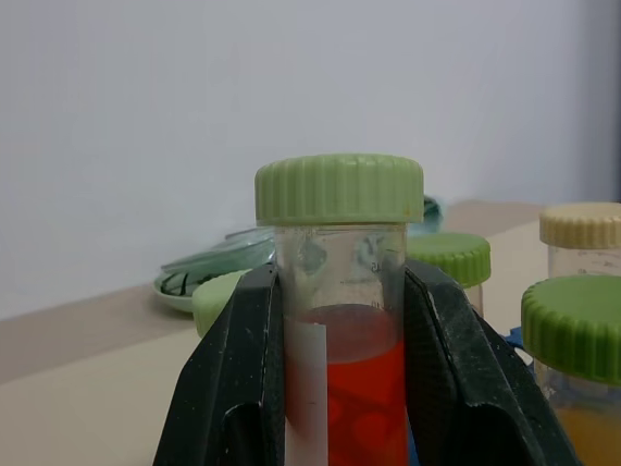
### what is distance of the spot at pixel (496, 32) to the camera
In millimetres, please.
825 millimetres.

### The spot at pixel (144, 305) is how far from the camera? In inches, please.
19.2 inches.

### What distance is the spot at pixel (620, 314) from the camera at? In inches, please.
3.6 inches.

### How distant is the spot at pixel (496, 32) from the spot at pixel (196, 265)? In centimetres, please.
73.0 centimetres.

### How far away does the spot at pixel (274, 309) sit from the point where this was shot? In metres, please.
0.078 metres.

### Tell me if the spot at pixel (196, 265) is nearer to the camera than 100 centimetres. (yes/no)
Yes.

